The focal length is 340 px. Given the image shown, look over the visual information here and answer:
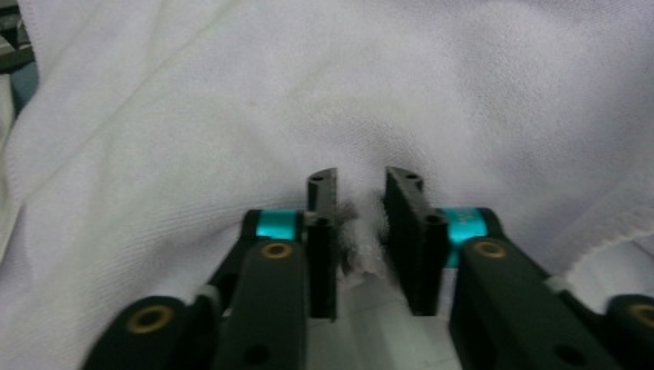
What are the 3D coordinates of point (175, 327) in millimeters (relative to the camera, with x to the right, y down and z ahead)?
(-24, 23, 54)

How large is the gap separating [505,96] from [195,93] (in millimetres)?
166

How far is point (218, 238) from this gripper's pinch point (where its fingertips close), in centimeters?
6.6

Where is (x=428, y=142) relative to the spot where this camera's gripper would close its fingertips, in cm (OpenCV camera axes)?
(4.3, -3.0, 5.8)

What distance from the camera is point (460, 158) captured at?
16.8cm

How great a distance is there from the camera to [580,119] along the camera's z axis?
16.4cm

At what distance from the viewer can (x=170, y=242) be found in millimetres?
141

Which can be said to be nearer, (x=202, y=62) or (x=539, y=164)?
(x=539, y=164)

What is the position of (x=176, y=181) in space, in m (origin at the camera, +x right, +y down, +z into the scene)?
(-0.073, -0.002, 0.163)

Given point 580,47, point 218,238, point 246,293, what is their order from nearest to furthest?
point 246,293, point 218,238, point 580,47

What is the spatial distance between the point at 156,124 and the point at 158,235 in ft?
0.227

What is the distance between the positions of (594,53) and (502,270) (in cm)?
16.9

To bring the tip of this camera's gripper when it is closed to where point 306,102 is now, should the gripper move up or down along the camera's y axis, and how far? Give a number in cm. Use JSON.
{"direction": "up", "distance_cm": 5.3}

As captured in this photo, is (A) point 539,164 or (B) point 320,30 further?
(B) point 320,30

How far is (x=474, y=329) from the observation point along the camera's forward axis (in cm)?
6.7

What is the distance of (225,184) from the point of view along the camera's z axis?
0.526ft

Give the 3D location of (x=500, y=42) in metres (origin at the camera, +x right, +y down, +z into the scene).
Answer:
(0.092, -0.075, 0.175)

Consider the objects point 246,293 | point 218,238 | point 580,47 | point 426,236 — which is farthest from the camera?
point 580,47

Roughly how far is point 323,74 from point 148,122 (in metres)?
0.098

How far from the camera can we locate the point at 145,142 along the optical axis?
0.575 feet

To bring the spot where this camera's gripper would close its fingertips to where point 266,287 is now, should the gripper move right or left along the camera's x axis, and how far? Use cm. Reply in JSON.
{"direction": "left", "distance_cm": 2.0}

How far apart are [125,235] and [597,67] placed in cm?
23.6

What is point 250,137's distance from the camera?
176 millimetres

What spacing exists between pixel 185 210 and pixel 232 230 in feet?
0.077

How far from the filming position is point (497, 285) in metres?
0.061

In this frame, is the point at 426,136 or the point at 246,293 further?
the point at 426,136

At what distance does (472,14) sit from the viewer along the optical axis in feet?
0.578
